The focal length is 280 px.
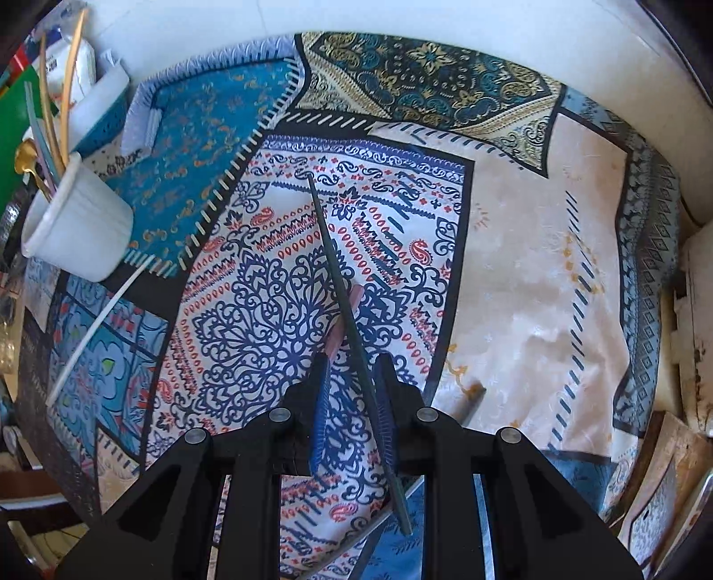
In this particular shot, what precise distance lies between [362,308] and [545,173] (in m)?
0.204

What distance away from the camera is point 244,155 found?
199mm

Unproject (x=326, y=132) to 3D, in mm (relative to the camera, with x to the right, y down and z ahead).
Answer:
(-18, -135, 200)

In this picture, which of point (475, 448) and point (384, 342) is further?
point (384, 342)

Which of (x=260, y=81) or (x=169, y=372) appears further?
(x=260, y=81)

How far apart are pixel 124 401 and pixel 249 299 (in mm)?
140

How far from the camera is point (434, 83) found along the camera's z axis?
18.4cm

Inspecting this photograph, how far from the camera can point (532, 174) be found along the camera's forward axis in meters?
0.180

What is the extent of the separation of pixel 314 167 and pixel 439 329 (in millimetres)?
141

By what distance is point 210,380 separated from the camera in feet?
0.501

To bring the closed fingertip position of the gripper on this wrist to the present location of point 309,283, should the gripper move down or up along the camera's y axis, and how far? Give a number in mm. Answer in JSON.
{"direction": "up", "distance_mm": 43}

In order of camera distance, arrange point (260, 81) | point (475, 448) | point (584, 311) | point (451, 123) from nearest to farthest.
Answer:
point (475, 448), point (584, 311), point (451, 123), point (260, 81)

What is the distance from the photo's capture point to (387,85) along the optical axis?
202mm

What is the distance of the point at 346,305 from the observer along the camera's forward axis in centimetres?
15.7

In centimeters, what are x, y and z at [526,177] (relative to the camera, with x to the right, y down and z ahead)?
(14.8, -9.7, 17.8)

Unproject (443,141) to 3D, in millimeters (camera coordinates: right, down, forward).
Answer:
(75, -121, 183)

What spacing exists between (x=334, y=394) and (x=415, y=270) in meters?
0.087

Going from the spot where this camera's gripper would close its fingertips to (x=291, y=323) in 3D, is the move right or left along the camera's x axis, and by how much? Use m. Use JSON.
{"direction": "left", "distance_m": 0.035}

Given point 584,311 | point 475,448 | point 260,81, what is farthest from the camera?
point 260,81

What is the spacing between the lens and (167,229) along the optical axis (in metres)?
0.186

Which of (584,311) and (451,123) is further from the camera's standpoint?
(451,123)

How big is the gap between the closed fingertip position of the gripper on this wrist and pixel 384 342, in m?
0.030

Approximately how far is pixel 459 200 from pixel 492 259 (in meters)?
0.048

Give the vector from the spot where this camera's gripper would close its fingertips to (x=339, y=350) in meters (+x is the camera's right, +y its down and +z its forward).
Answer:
(-0.006, -0.005, 0.024)

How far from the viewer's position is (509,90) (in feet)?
0.515

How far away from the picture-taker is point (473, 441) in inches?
2.64

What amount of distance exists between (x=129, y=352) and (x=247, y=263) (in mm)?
123
